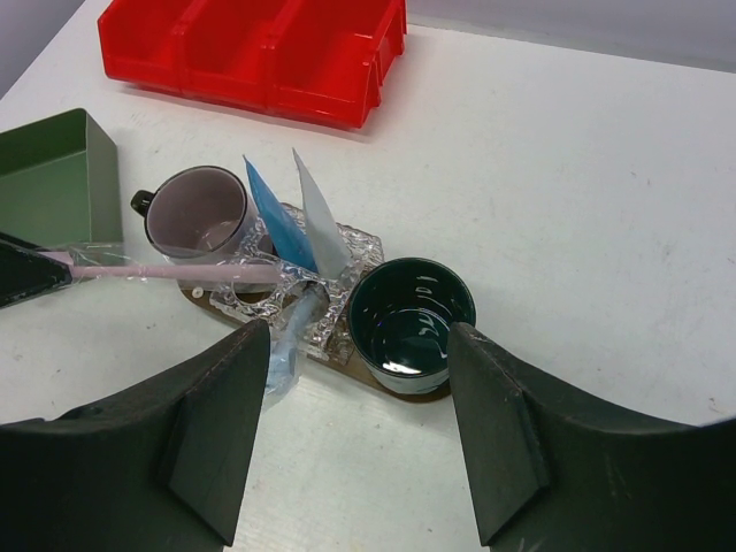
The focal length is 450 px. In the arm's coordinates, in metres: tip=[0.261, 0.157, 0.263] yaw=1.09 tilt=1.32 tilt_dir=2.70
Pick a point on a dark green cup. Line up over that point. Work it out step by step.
Dark green cup: pixel (405, 305)
Where the gripper would land: (405, 430)
Gap right in the image ~ 0.006 m
Gap up in the image ~ 0.093 m
Image right, in the arm's axes = (cos(yaw), sin(yaw)) = (cos(1.09), sin(1.09)) = (0.462, 0.887)
Image up, in the arm's axes = (-sin(yaw), cos(yaw)) = (-0.887, 0.462)
Move = gap right * image right + gap up * image up = 0.006 * (0.462, 0.887) + 0.093 * (-0.887, 0.462) = (-0.080, 0.048) m
New position = tip + move = (0.261, 0.157) + (-0.080, 0.048) = (0.181, 0.205) m
Length of the move = sqrt((-0.080)**2 + 0.048**2) = 0.093 m
Already lined up (within 0.02 m)? 0.093 >= 0.02, so no
